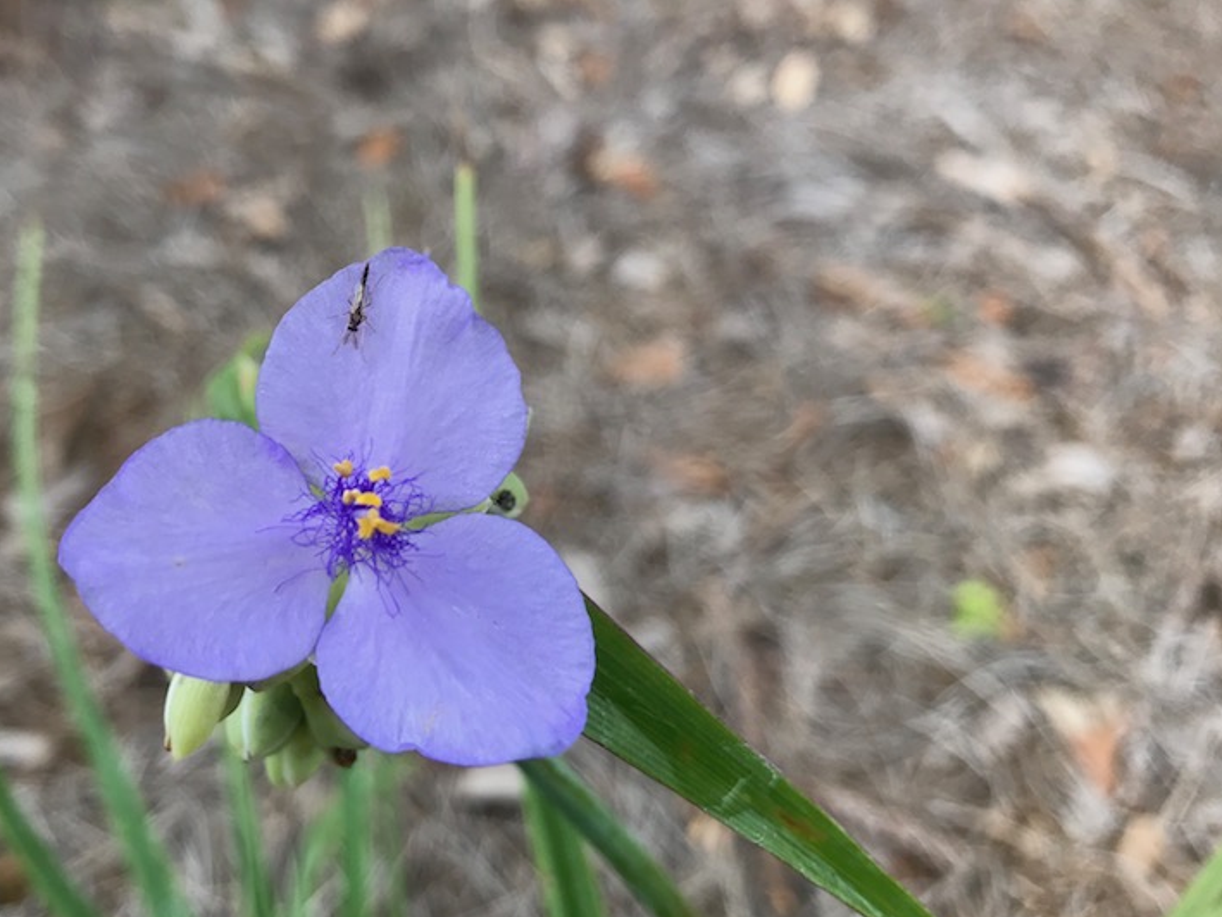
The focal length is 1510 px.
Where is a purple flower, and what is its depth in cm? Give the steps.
Location: (366, 517)
Opposite edges: (205, 419), (583, 704)
Size in pixels = √((583 - 205)² + (704 - 419)²) = 473 px
Physical size ≈ 3.4 cm
Distance from the camera = focal length × physical size / size in pixels = 1510 × 3.4 / 473 = 10.9 cm
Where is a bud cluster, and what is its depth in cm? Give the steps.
Location: (262, 723)
Opposite edges: (166, 705), (364, 743)
Size in pixels = √((364 - 166)² + (743 - 705)²) = 202 px
Physical size ≈ 1.5 cm
Distance from the camera = focal length × physical size / size in pixels = 1510 × 1.5 / 202 = 11.2 cm
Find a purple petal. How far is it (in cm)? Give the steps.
Location: (202, 554)
Opposite edges: (133, 454), (285, 667)
Size in pixels = √((285 - 133)² + (667 - 454)²) = 262 px
Physical size ≈ 1.8 cm
Distance from the camera = focal length × physical size / size in pixels = 1510 × 1.8 / 262 = 10.4 cm
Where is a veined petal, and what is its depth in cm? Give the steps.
Location: (464, 648)
Opposite edges: (319, 669), (588, 628)
Size in pixels = √((588 - 319)² + (669 - 628)²) = 272 px
Physical size ≈ 1.9 cm
Distance from the camera = focal length × physical size / size in pixels = 1510 × 1.9 / 272 = 10.5 cm
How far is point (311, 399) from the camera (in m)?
0.112
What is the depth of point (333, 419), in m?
0.113
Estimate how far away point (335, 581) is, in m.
0.112
